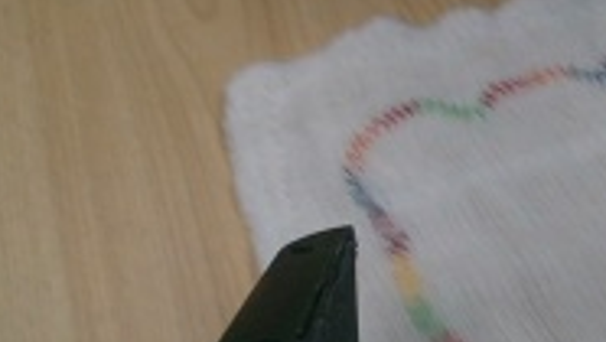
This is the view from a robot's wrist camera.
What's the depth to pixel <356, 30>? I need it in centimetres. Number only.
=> 19
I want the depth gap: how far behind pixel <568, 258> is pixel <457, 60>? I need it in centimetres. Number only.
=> 3
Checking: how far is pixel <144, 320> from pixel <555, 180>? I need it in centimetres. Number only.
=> 9
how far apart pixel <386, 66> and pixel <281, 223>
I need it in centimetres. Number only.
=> 5
